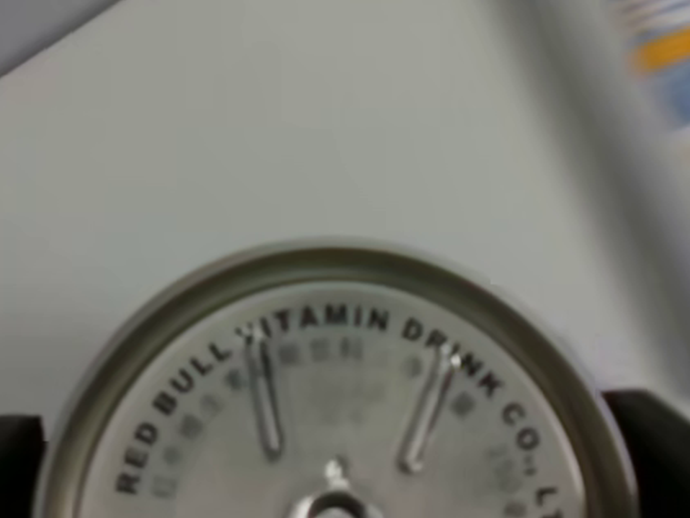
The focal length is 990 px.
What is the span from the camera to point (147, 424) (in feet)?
0.319

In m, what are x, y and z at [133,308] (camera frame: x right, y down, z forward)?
(-0.063, 0.015, 0.294)

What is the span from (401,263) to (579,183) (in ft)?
0.687

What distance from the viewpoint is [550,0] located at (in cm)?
29.9

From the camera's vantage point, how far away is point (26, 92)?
30.9cm

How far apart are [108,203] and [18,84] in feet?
0.165

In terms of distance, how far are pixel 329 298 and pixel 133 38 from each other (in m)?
0.235

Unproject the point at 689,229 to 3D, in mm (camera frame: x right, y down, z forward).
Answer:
(92, -8, 274)

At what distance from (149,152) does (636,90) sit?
14.4 centimetres

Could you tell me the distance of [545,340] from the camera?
0.101 metres

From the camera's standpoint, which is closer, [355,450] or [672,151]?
[355,450]

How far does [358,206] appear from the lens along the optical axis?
299mm

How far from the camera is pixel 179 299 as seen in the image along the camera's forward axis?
99 millimetres

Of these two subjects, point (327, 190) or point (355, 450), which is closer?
point (355, 450)

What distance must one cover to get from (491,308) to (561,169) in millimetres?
208

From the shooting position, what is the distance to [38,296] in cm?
29.6

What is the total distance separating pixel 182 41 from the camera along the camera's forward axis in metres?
0.312

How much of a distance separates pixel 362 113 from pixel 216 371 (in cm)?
21.5

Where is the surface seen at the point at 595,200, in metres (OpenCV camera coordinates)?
(0.074, -0.018, 0.298)

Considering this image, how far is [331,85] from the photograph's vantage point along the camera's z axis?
30.8 cm
